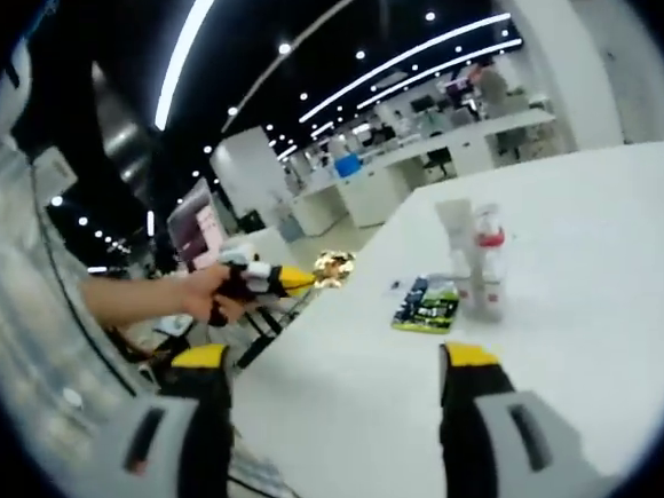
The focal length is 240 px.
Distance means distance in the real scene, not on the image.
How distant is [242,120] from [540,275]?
16.832 feet

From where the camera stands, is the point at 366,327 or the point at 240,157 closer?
the point at 366,327

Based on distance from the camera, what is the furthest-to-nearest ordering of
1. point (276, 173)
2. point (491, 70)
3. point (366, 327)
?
point (276, 173) > point (491, 70) > point (366, 327)

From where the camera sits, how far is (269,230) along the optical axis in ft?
6.791

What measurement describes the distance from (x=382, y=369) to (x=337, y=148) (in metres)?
5.057

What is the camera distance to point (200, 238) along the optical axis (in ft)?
2.038

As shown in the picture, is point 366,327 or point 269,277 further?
point 366,327

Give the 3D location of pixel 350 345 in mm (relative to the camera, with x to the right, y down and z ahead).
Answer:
(35, 179, 421)

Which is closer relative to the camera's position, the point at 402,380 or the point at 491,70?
the point at 402,380

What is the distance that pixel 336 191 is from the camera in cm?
400.2

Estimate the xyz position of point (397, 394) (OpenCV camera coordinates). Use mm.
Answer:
(90, 204, 281)

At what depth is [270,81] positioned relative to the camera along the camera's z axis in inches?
127.48

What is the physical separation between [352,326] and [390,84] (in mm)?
6335

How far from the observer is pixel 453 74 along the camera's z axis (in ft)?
13.443

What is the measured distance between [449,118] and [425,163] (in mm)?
1089

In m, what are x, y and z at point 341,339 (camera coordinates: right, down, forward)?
(0.019, 0.178, 0.448)

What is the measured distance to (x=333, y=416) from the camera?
29.0 centimetres

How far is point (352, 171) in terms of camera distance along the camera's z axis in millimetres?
3040

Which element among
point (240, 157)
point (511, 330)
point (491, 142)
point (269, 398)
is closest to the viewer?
point (511, 330)

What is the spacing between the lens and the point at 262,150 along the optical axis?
14.606 ft

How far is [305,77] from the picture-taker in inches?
141.74

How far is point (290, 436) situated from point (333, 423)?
0.245 ft

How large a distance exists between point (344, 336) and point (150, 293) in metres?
0.361
